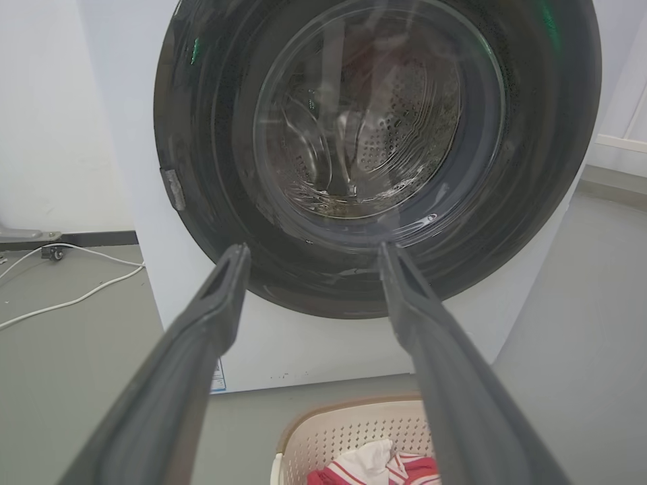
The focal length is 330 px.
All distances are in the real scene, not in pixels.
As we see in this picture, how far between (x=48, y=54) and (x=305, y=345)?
0.87m

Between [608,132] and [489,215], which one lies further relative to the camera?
[608,132]

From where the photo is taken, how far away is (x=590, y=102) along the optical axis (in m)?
0.35

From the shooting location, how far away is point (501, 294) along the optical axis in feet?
1.84

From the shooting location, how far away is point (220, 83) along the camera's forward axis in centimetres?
32.0

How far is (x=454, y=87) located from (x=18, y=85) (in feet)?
3.22

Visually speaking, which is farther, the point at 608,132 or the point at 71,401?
the point at 608,132

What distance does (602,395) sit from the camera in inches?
24.32

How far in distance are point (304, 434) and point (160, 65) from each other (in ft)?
1.61

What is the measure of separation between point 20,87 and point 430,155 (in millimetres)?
964

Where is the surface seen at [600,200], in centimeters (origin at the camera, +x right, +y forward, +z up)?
(114.8, 134.1, 17.5)

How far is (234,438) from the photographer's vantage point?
57.1 centimetres

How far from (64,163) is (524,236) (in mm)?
1104

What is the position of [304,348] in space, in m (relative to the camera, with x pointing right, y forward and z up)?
(-0.031, 0.571, -0.180)

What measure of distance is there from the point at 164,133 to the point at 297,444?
0.43 m

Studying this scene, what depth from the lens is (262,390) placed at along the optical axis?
647 mm

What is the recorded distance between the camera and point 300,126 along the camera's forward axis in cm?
40.5

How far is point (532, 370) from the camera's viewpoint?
671 millimetres

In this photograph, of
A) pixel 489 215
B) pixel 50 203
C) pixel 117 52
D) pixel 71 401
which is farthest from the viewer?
pixel 50 203

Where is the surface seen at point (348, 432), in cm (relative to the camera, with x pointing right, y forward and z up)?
(3.7, 50.2, -28.5)

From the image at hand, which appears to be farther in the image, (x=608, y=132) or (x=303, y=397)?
(x=608, y=132)

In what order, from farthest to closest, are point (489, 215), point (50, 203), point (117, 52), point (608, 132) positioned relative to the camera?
point (608, 132), point (50, 203), point (489, 215), point (117, 52)

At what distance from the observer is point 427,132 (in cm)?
43.1
